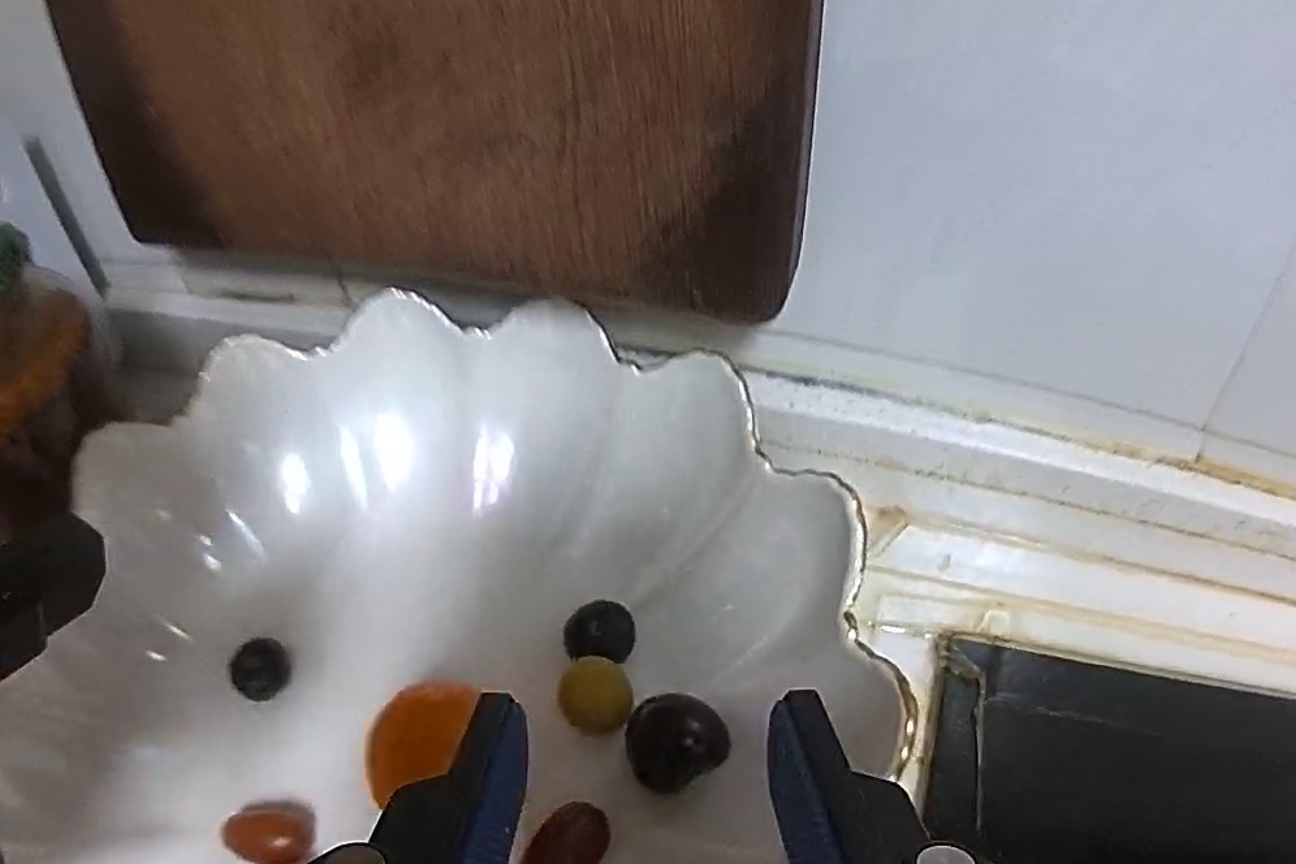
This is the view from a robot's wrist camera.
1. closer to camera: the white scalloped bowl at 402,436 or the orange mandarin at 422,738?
I'd say the orange mandarin.
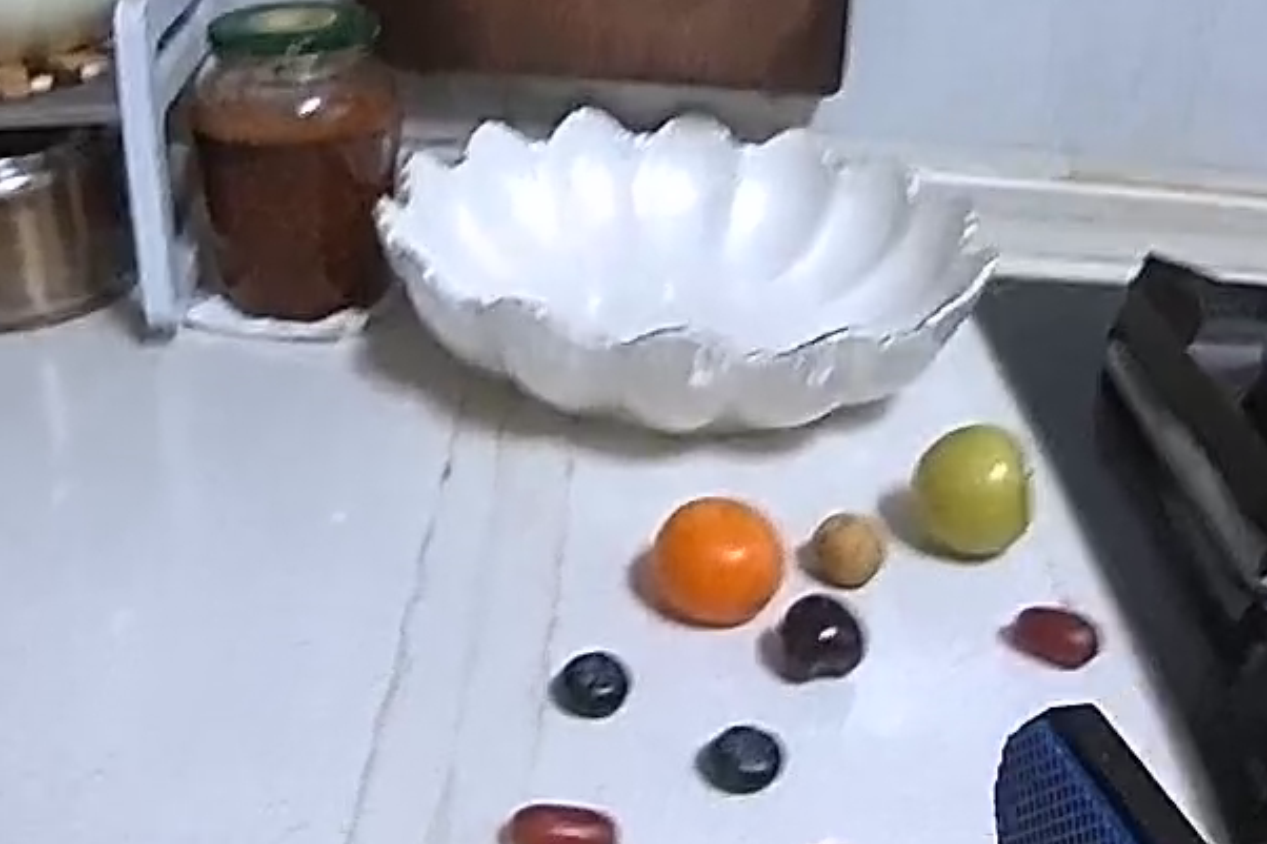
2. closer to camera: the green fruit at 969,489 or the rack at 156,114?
I'd say the green fruit.
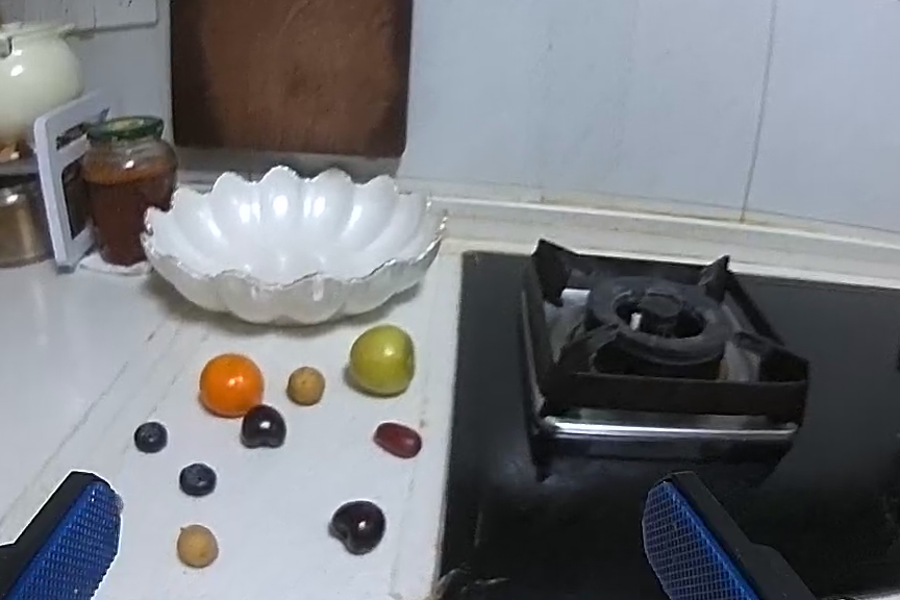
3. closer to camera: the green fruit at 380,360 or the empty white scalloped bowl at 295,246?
I'd say the green fruit.
